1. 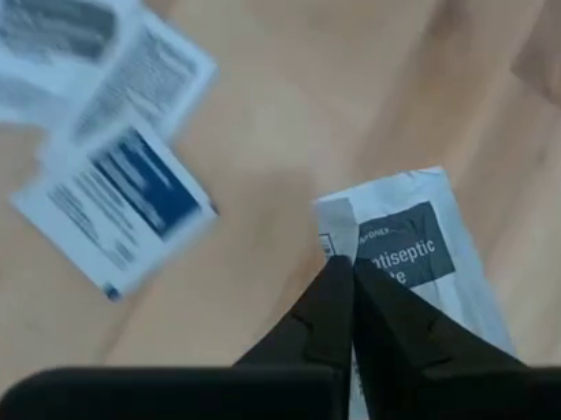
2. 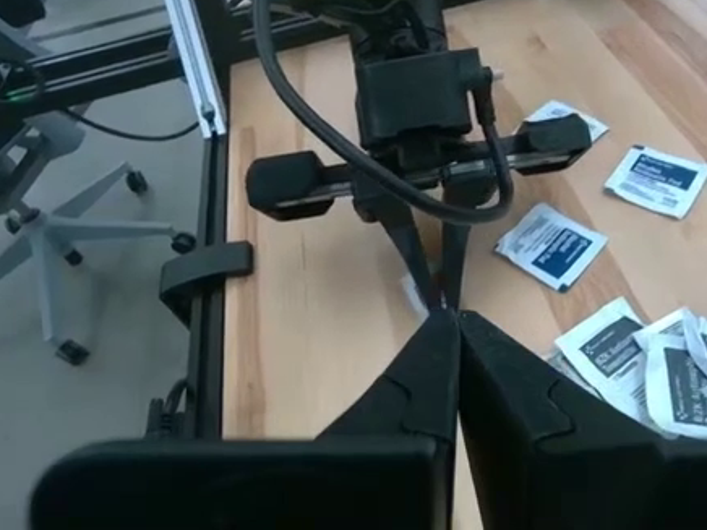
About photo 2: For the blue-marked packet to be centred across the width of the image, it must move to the left.
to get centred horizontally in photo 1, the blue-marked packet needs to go right.
